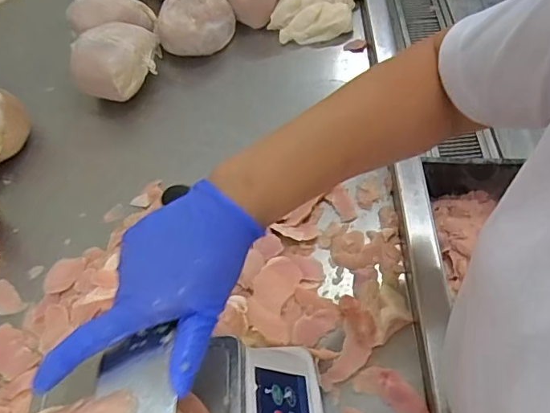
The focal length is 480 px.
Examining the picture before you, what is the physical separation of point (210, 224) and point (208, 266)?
2.9 centimetres

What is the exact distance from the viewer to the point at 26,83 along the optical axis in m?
0.91

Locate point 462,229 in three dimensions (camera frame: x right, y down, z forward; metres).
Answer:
(0.429, 0.052, 1.053)

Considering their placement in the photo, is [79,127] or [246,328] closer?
[246,328]

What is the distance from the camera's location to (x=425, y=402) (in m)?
0.50

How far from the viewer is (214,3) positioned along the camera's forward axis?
0.84m

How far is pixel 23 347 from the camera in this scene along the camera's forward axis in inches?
24.61

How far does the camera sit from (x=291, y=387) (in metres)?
0.48

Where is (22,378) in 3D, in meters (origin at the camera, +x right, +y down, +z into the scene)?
(-0.287, 0.195, 0.609)

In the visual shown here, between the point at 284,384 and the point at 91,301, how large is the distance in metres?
0.26

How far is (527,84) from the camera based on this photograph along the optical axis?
0.29 m

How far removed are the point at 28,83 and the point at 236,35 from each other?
15.07 inches

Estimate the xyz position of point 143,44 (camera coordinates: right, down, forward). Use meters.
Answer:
(-0.217, -0.272, 0.812)

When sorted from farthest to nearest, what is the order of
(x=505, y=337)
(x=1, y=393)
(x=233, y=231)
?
(x=1, y=393)
(x=233, y=231)
(x=505, y=337)

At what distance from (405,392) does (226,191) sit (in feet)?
1.03

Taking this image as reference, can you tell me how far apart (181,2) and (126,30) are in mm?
104

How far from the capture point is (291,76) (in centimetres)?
81.0

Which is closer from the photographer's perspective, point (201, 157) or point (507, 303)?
point (507, 303)

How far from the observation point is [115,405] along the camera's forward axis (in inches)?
12.48

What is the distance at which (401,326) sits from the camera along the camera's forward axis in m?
0.55

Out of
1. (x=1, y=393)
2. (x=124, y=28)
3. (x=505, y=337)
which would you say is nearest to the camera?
(x=505, y=337)

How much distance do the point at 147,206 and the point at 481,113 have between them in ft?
1.66

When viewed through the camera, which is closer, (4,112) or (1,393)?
(1,393)
